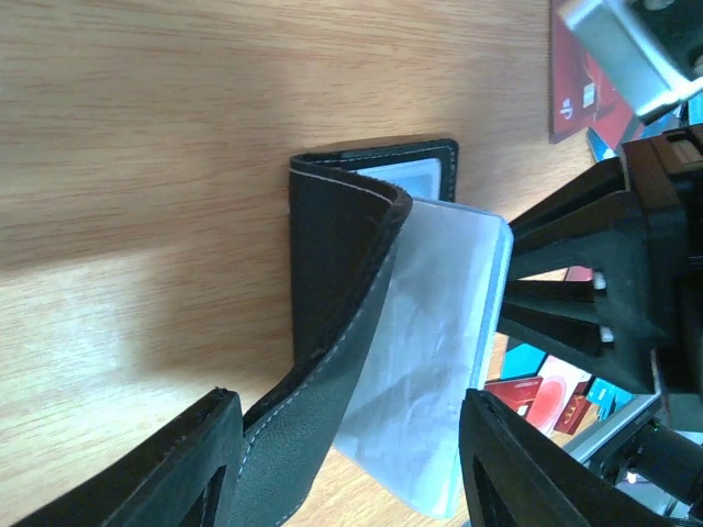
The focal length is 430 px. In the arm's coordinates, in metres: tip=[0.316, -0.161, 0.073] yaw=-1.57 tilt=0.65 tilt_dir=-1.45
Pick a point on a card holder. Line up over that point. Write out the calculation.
Card holder: pixel (342, 253)
Going straight down, the gripper lands at: (314, 378)
Gap right in the image ≈ 0.025 m
Gap up in the image ≈ 0.020 m
Image right, in the arm's axes = (cos(yaw), sin(yaw)) = (cos(-1.57), sin(-1.57)) = (0.001, -1.000)
Image up, in the arm's axes = (-sin(yaw), cos(yaw)) = (1.000, 0.001)
Move = gap right · image right + gap up · image up = 0.025 · (0.001, -1.000) + 0.020 · (1.000, 0.001) = (0.020, -0.025) m
Target = tip + move = (0.316, -0.161) + (0.020, -0.025) = (0.336, -0.186) m
Length of the move = √(0.020² + (-0.025)²) = 0.032 m
Lined up before moving (within 0.02 m)? 0.032 ≥ 0.02, so no
